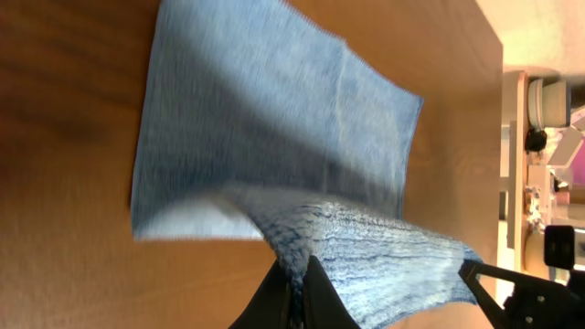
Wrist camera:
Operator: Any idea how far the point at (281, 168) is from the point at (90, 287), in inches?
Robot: About 5.1 inches.
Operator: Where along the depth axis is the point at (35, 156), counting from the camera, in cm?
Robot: About 12.1 centimeters.
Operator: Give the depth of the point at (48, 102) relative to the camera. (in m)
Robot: About 0.124 meters.
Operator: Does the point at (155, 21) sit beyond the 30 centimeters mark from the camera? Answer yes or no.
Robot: No.
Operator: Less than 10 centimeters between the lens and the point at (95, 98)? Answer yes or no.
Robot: No.
